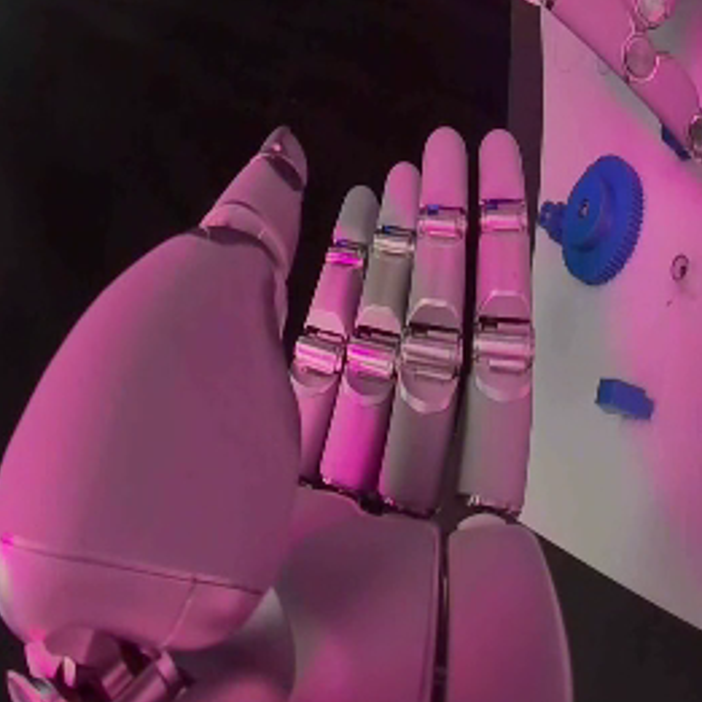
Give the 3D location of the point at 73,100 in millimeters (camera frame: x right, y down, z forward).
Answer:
(-559, -410, 524)

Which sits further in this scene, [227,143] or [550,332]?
[227,143]

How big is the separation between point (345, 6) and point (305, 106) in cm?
20.9

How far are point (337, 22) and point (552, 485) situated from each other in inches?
27.04

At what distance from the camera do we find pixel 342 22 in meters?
0.585

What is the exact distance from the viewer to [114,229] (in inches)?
20.90

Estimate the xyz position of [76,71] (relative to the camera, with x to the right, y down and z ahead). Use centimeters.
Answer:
(-56.9, -47.7, 52.5)

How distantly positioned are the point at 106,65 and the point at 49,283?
394mm

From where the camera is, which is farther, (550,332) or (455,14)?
(455,14)

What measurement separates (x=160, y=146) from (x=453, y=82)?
0.553m

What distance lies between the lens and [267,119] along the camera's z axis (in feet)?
1.853

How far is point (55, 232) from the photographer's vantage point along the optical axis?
51.6cm

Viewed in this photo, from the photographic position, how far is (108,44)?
53.5 cm

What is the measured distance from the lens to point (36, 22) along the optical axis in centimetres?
51.6

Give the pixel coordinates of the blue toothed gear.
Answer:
(603,219)

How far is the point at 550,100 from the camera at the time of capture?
0.284 meters

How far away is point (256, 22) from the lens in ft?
1.863
